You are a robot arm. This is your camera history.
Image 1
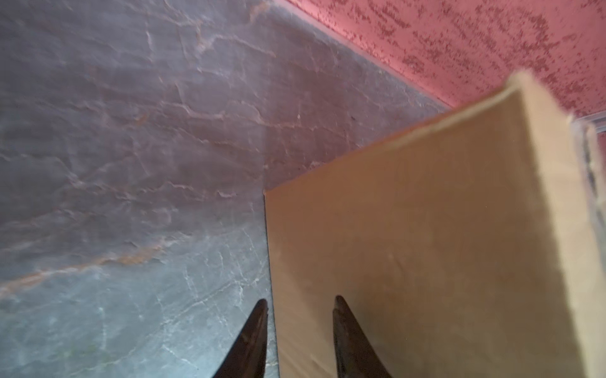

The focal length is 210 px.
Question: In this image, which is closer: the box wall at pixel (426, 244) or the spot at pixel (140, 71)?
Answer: box wall at pixel (426, 244)

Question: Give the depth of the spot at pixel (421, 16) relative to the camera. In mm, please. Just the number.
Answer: 273

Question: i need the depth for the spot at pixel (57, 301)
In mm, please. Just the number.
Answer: 117

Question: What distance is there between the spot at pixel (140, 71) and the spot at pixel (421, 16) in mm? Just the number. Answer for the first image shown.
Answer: 322

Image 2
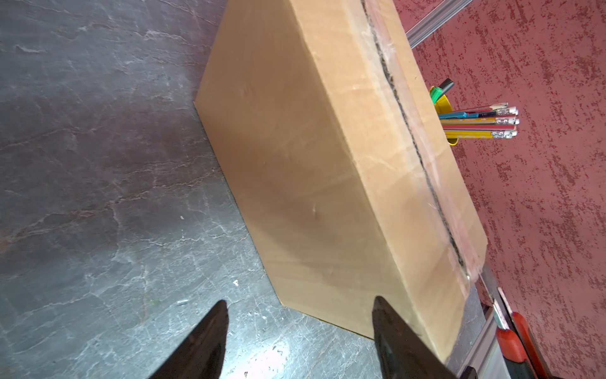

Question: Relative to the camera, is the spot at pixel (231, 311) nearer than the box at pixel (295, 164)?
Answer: No

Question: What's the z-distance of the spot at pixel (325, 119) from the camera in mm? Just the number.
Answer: 105

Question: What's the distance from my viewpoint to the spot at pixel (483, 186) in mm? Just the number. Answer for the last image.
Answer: 543

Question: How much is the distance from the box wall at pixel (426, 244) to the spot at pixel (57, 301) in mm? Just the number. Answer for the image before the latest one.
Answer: 185

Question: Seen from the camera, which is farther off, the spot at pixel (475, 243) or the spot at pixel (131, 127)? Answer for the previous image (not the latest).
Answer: spot at pixel (131, 127)

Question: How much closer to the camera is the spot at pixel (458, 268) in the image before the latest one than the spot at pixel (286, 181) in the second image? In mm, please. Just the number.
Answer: 88

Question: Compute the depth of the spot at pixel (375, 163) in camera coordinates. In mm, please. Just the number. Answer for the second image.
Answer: 110

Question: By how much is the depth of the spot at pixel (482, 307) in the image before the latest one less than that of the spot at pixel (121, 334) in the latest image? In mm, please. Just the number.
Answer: 106

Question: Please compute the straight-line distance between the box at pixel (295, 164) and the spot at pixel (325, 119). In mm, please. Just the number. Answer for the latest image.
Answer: 38

